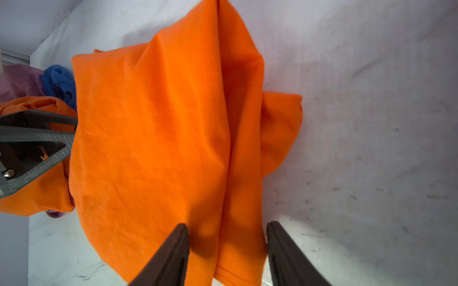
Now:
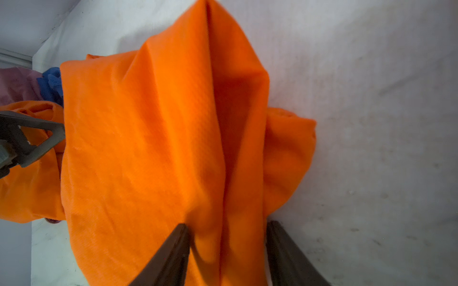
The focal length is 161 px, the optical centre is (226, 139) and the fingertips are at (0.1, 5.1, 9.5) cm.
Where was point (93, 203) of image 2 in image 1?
[104, 183]
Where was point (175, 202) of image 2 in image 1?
[180, 177]
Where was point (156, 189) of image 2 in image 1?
[162, 167]
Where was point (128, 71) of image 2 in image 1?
[140, 59]
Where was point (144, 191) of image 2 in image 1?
[151, 169]
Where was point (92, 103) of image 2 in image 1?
[105, 90]
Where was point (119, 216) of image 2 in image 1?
[128, 193]
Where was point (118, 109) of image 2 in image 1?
[130, 93]
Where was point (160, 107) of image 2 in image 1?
[170, 90]
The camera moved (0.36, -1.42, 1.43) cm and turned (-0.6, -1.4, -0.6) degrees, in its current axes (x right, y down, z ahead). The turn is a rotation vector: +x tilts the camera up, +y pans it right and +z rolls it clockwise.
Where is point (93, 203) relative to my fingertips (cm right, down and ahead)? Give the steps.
Match in image 1: (104, 183)
Lens distortion: small
With the camera's turn undone = (104, 183) rotated by (0.6, 1.4, 0.6) degrees = (110, 179)
Shift in y = 179 - 203 = -24 px
Pixels from centre = 179 - 139 = 40 px
Depth = (focal length * move down - pixels from centre * move ahead) / shift = (161 * (-1.42) - 40 * 1.43) / (-24) = (-228.62 - 57.2) / (-24) = -285.82 / (-24) = 11.9 cm
Right of the camera ≈ -9.8 cm
Down from the camera ≈ 4.4 cm
From the fingertips = (right, down, depth) - fingertips = (-9.8, 4.4, 11.9) - (0.1, 5.1, 9.5) = (-9.9, -0.7, 2.4) cm
Would the fingertips close on that exact spot? no
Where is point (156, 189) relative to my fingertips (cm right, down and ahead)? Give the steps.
Match in image 1: (162, 167)
Lens distortion: small
With the camera's turn undone = (162, 167) rotated by (0.6, 1.4, 0.6) degrees = (166, 164)
Shift in y = 164 - 189 = -25 px
Pixels from centre = 164 - 139 = 25 px
Depth = (focal length * move down - pixels from centre * move ahead) / shift = (161 * (-1.42) - 25 * 1.43) / (-25) = (-228.62 - 35.75) / (-25) = -264.37 / (-25) = 10.6 cm
Right of the camera ≈ -4.6 cm
Down from the camera ≈ 3.1 cm
From the fingertips = (right, down, depth) - fingertips = (-4.6, 3.1, 10.6) - (0.1, 5.1, 9.5) = (-4.7, -2.0, 1.1) cm
Would the fingertips close on that exact spot? no
